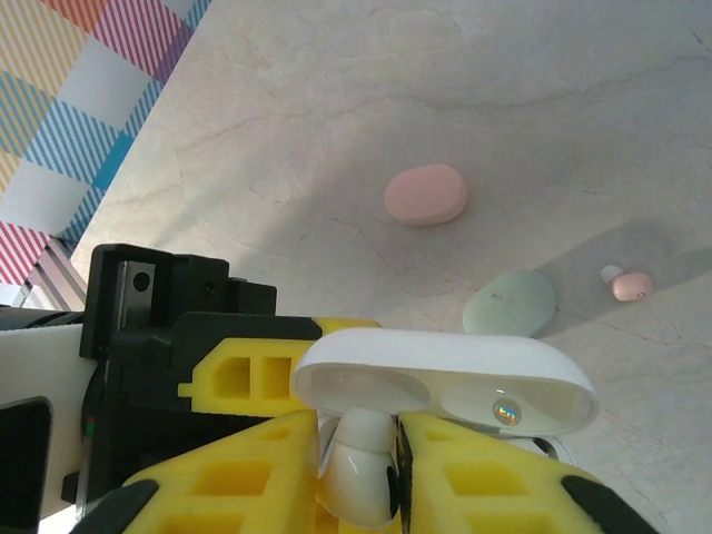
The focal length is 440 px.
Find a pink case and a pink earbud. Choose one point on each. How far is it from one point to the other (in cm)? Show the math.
Pink case: pixel (425, 195), depth: about 31.7 cm
Pink earbud: pixel (631, 286), depth: about 25.4 cm
Offset in the image plane: about 12.7 cm
Depth offset = 31.7 - 25.4 = 6.3 cm
Straight-line distance = sqrt(offset in the image plane^2 + depth offset^2) = sqrt(12.7^2 + 6.3^2) = 14.2 cm
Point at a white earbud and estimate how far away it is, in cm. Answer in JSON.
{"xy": [362, 473], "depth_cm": 8.7}
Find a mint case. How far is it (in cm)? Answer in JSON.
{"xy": [510, 303], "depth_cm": 27.0}
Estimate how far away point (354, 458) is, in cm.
8.8
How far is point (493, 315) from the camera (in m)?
0.273
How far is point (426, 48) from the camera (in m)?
0.374
